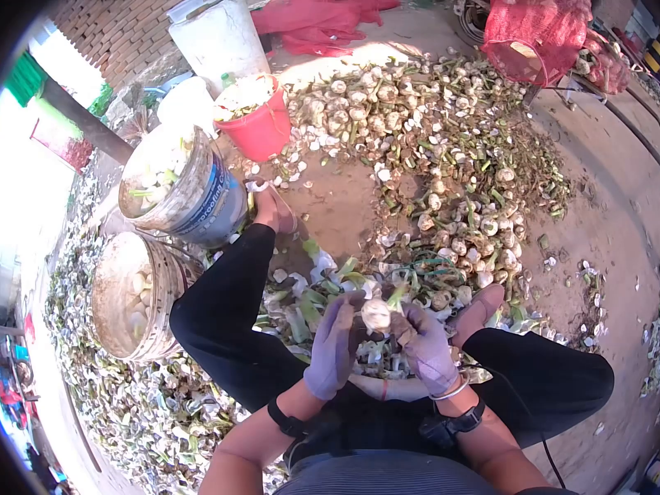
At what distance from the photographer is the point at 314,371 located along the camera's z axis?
317 mm

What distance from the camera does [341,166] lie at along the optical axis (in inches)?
33.22

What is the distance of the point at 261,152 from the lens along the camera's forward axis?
87.0 cm

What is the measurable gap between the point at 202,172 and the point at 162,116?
0.59 metres

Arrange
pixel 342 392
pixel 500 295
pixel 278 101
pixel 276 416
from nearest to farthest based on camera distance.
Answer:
pixel 276 416
pixel 342 392
pixel 500 295
pixel 278 101

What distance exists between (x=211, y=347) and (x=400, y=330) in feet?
1.17

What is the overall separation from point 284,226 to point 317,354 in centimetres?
50.3

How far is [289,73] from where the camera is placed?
1080 mm

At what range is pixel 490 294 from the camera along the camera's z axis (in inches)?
24.87

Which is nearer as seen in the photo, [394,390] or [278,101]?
[394,390]

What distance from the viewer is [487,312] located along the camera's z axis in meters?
0.60

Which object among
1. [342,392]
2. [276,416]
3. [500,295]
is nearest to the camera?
[276,416]

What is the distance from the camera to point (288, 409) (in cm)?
30.5

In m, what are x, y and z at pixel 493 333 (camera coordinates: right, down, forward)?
(0.406, 0.217, 0.517)

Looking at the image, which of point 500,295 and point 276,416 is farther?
point 500,295

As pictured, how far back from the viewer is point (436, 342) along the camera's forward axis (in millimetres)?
295

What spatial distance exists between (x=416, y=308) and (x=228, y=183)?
2.052 ft

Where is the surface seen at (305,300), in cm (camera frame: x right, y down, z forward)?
(-6.7, 14.6, 69.0)

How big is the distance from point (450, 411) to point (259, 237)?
594 mm

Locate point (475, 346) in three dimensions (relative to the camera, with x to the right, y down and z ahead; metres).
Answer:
(0.362, 0.249, 0.532)

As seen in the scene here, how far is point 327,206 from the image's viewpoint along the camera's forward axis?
2.700 feet

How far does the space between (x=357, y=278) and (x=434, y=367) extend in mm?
425
